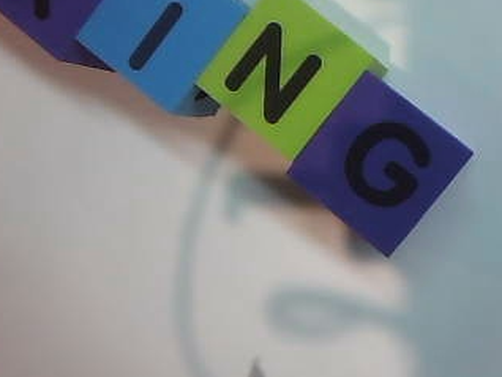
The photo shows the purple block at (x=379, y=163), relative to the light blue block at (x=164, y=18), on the right.
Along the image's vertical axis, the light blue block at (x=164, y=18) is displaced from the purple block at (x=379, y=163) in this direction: up.
